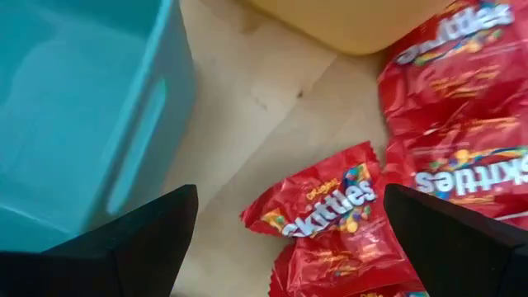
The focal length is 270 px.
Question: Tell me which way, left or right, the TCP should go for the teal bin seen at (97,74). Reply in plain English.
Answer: Going by the photo, left.

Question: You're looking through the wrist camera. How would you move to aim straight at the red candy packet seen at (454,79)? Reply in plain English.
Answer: Needs 8.9 cm to the right and 4.3 cm up to point at the red candy packet seen at (454,79).

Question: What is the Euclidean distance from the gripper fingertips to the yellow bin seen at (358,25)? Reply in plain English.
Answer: 8.4 cm.

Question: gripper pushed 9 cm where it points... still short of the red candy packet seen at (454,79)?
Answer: no

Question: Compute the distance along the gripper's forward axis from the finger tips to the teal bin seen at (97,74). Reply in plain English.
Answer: 6.0 cm in the pointing direction.

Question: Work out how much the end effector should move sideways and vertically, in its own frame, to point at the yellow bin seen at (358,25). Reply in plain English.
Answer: The alignment correction needed for the yellow bin seen at (358,25) in the gripper's frame is 3.2 cm to the right and 6.8 cm up.

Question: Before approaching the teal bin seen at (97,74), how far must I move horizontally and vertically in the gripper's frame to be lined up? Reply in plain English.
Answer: To line the gripper up with the teal bin seen at (97,74) in its own frame, it should move 10.7 cm to the left and 4.5 cm up.

